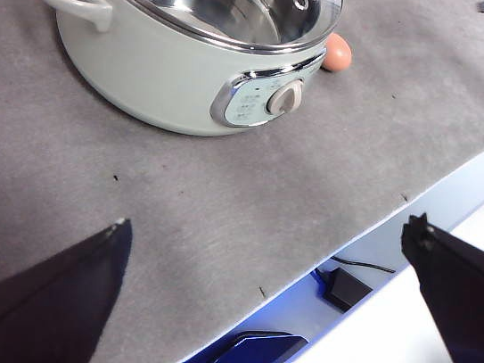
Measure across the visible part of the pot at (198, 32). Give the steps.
True span ≈ 22.8 cm
Edge pixels: (61, 35), (327, 35)
Apparent span = 327 − 61 = 266 px
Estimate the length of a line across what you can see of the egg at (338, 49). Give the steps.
True span ≈ 4.6 cm
Edge pixels: (335, 72), (341, 37)
Apparent span = √((341 − 335)² + (72 − 37)²) = 36 px
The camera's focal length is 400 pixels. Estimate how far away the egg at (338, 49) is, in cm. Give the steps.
Distance = focal length × true span ÷ apparent span = 400 × 4.6 ÷ 36 = 51.1 cm
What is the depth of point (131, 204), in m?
0.343
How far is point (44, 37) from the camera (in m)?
0.390
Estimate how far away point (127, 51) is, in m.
0.303
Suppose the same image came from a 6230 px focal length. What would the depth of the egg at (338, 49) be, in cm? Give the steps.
Distance = focal length × true span ÷ apparent span = 6230 × 4.6 ÷ 36 = 796.1 cm
